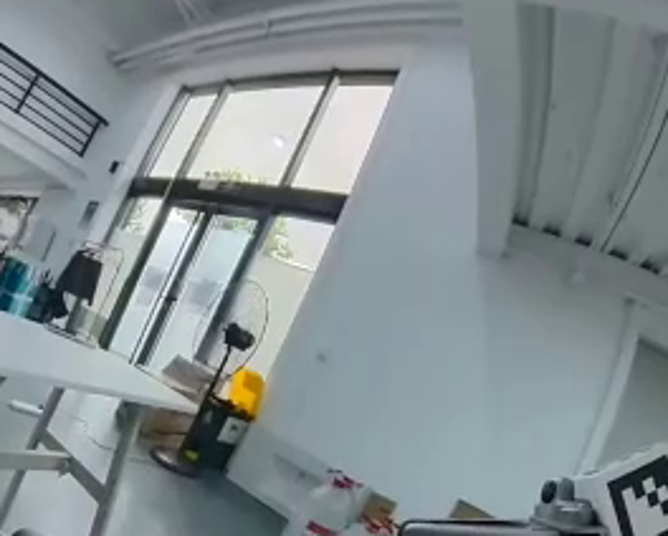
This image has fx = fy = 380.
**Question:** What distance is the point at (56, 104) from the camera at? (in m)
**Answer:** Along the camera's viewing axis, the point at (56, 104) is 4.52 meters out.

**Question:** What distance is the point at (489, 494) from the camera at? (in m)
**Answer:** Along the camera's viewing axis, the point at (489, 494) is 2.28 meters out.

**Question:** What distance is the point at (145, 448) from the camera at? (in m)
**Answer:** Along the camera's viewing axis, the point at (145, 448) is 2.27 meters out.

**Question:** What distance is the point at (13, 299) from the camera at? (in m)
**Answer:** Along the camera's viewing axis, the point at (13, 299) is 3.38 meters out.

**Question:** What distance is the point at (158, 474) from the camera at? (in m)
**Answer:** Along the camera's viewing axis, the point at (158, 474) is 2.00 meters out.

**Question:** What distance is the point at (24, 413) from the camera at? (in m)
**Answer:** Along the camera's viewing axis, the point at (24, 413) is 1.65 meters out.

